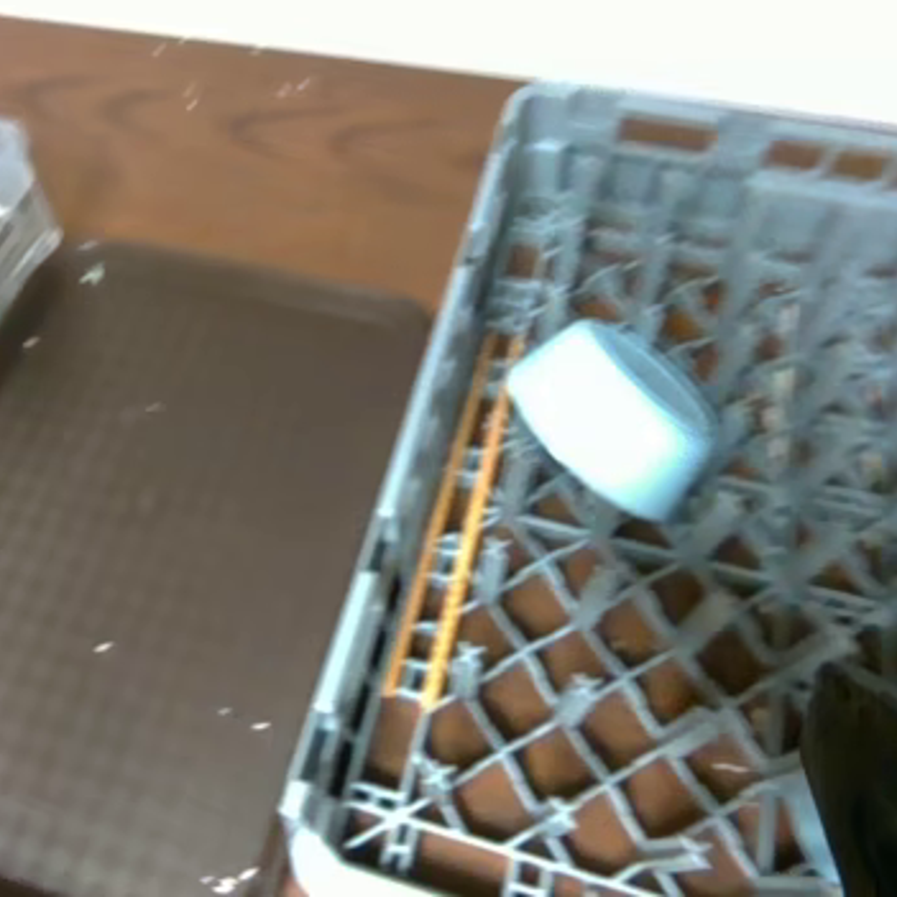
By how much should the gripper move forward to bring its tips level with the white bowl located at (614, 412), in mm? 297 mm.
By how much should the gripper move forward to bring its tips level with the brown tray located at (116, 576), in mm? 342 mm.
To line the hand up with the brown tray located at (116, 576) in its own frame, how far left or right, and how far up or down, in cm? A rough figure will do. Move 16 cm left and 21 cm down.
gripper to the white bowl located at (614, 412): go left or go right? right
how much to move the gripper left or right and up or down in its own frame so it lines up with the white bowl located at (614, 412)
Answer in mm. Move 110 mm right and 86 mm down.
